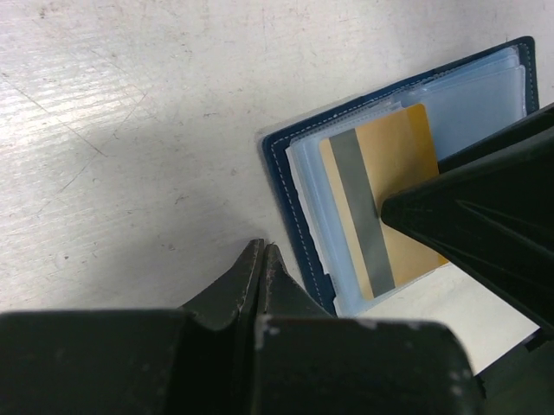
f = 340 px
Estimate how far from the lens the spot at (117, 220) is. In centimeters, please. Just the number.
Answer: 12.6
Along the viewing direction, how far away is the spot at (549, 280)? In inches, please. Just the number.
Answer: 4.4
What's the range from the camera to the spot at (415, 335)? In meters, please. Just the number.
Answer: 0.032
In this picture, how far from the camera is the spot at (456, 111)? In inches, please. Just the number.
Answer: 6.7
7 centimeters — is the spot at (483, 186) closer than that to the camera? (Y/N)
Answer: N
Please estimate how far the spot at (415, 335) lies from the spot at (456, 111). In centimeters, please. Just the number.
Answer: 17.1
